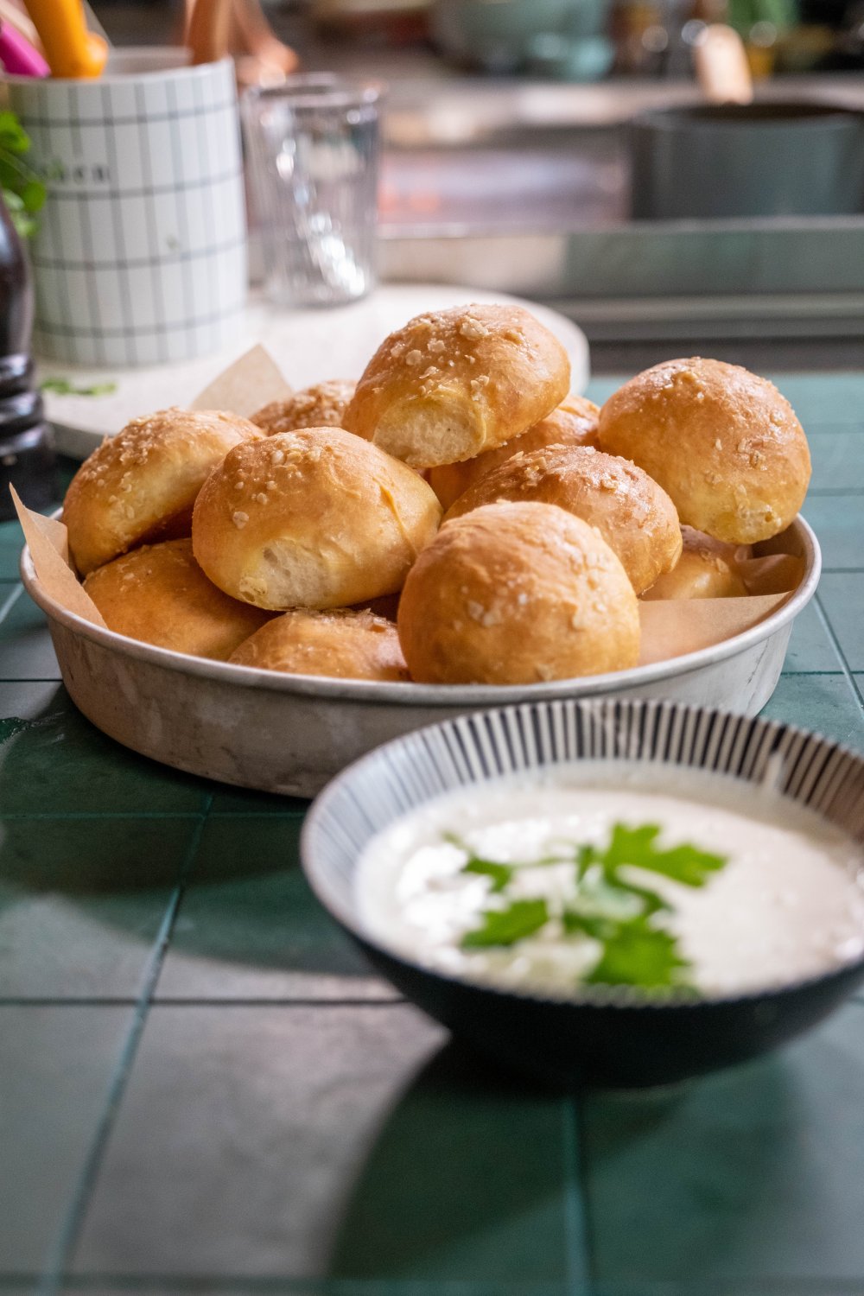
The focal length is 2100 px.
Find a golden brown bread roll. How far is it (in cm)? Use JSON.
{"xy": [311, 521], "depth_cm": 59.2}
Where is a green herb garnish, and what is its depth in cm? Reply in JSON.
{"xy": [601, 904], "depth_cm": 45.8}
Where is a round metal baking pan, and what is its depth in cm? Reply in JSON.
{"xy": [358, 712], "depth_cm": 55.8}
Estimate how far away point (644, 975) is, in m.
0.443
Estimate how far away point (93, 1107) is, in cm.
48.1
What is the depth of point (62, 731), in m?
0.635
